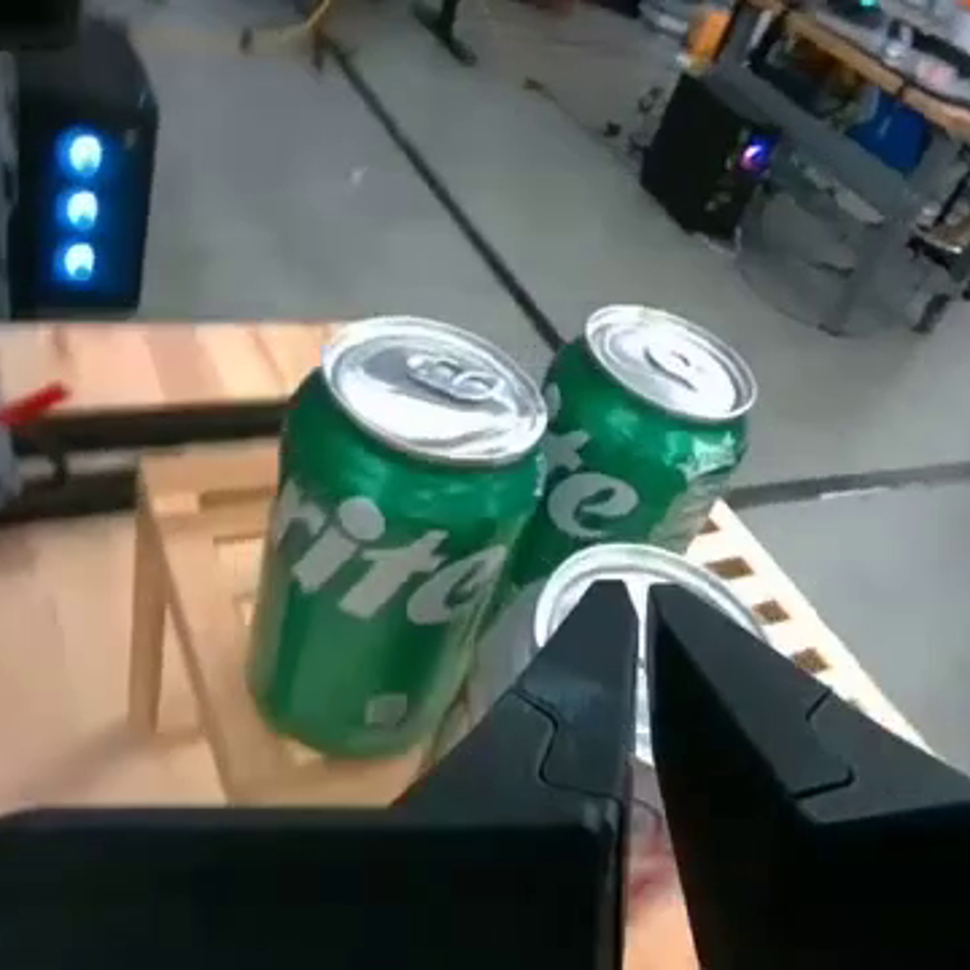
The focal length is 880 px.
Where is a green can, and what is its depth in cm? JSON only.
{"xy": [413, 416], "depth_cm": 19.9}
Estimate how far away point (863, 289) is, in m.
3.21
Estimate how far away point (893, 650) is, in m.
2.01
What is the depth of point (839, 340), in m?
3.19
